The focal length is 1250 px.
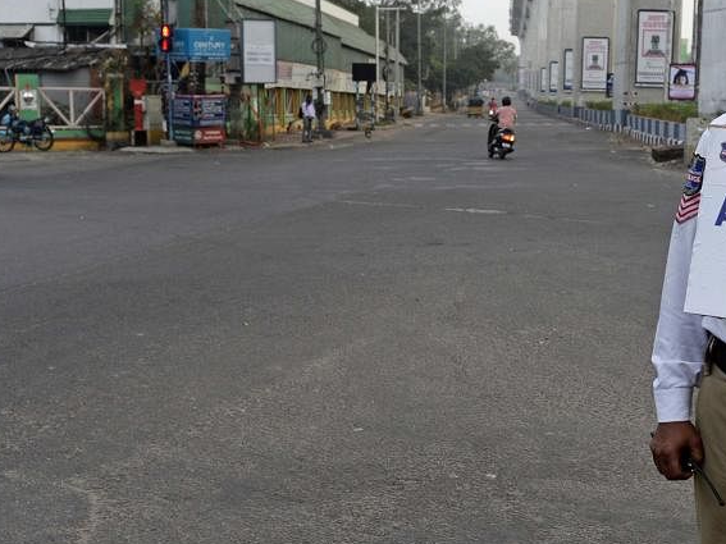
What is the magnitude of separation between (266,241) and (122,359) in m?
6.33

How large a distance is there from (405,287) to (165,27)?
3067 cm

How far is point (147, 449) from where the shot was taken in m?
6.21

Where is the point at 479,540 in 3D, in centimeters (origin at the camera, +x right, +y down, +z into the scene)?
(46, 107, 492)

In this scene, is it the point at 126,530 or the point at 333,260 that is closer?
the point at 126,530

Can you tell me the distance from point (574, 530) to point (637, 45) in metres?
50.2

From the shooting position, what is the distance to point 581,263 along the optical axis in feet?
41.5

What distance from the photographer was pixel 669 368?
2978 millimetres

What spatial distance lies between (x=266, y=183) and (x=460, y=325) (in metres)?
15.5

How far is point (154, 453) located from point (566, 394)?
8.26 ft

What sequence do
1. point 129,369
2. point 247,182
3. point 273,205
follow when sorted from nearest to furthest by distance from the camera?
1. point 129,369
2. point 273,205
3. point 247,182

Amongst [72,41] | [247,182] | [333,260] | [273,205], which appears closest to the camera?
[333,260]

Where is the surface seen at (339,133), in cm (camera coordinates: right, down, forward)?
(-110, -676, 6246)

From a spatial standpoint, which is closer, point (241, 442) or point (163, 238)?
point (241, 442)

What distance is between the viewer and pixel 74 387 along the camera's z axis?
24.6ft

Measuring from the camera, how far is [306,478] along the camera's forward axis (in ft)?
18.9

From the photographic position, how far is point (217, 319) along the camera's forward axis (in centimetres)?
961

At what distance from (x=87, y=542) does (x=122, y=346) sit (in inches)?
149

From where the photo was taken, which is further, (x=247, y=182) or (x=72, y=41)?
(x=72, y=41)

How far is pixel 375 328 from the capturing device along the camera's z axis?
30.3ft

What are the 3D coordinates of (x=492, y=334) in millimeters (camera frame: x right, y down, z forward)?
(936, 454, 9034)

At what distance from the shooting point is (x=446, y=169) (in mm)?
28908

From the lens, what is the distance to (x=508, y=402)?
7.13 metres
